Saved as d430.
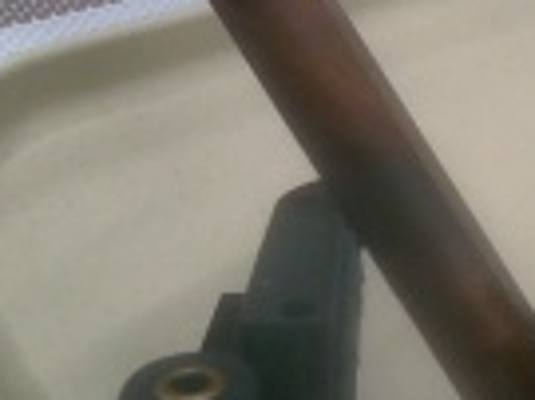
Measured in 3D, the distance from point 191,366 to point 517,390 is 4 cm.
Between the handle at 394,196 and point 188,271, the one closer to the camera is the handle at 394,196.
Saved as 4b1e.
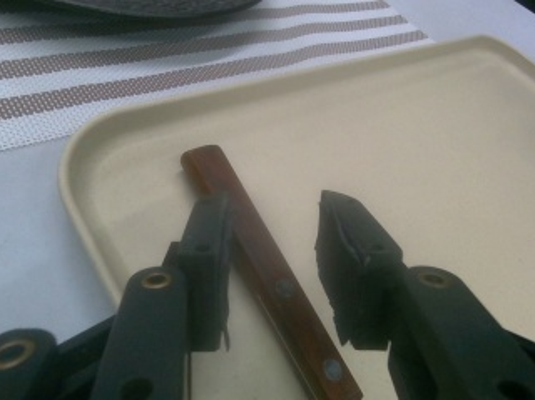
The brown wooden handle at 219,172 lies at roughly 13 cm from the camera.
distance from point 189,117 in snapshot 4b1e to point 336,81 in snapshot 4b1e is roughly 10 cm
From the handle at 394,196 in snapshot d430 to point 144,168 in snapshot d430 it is 8 cm.
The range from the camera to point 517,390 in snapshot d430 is 9 cm.
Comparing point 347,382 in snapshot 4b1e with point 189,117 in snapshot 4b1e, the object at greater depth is point 189,117 in snapshot 4b1e.
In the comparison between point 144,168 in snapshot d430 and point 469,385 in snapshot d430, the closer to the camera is point 469,385 in snapshot d430.
